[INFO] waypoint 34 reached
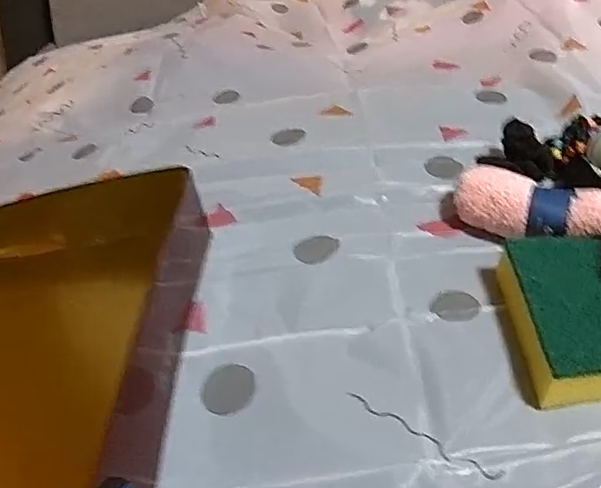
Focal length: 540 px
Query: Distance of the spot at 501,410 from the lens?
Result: 23.7 centimetres, roughly.
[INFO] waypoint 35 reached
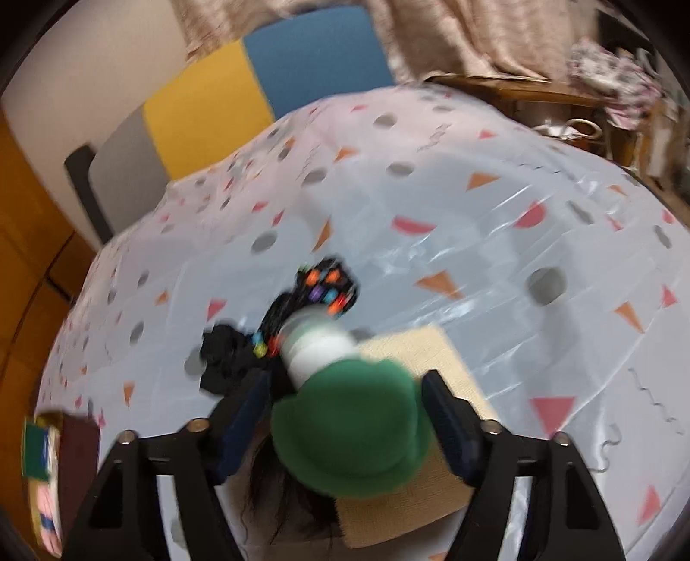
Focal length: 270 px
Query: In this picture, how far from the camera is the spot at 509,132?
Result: I'd say 24.3 centimetres.
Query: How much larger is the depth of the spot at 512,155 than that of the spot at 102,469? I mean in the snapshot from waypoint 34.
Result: 18.5 centimetres.
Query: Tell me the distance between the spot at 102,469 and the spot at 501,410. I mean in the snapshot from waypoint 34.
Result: Around 18.4 centimetres.
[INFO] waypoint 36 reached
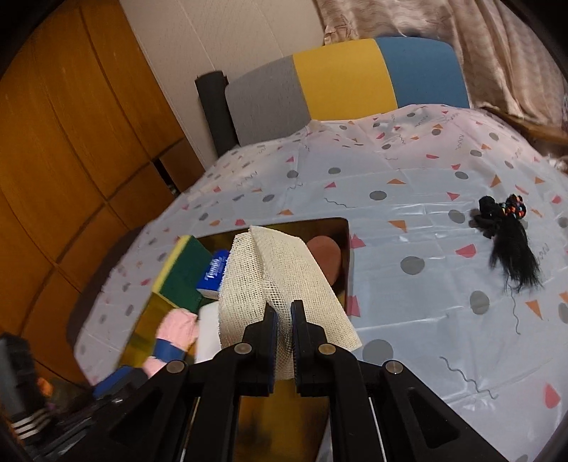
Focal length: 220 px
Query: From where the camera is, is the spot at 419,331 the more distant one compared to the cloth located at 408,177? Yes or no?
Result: No
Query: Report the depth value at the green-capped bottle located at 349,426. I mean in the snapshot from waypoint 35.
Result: Its depth is about 9.6 centimetres.
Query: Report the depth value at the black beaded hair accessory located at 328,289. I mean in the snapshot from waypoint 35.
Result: It's roughly 16.6 centimetres from the lens.
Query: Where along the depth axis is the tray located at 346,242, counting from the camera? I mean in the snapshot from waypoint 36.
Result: Estimated at 23.1 centimetres.
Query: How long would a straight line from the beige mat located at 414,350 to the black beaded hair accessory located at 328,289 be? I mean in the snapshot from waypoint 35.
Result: approx 6.5 centimetres
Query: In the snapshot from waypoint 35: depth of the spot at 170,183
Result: That's 60.5 centimetres.
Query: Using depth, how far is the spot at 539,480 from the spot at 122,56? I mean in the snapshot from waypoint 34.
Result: It comes to 73.6 centimetres.
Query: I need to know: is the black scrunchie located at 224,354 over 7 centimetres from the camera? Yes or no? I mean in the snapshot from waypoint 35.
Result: Yes
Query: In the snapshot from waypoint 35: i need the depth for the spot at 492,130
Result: Around 24.9 centimetres.
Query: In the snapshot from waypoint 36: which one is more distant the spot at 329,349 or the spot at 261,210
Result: Farther: the spot at 261,210
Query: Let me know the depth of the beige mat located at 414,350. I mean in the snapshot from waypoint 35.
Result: 14.1 centimetres or so.
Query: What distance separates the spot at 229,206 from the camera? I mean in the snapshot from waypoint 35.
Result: 43.3 centimetres, roughly.
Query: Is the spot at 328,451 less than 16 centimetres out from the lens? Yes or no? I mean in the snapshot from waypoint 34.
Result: No
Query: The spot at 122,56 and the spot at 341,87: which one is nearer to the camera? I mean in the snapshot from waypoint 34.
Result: Should be the spot at 341,87.
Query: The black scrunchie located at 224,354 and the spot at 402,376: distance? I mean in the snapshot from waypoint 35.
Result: Straight line: 10.9 centimetres.
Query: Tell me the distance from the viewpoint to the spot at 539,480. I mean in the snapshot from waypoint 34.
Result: Around 20.3 centimetres.
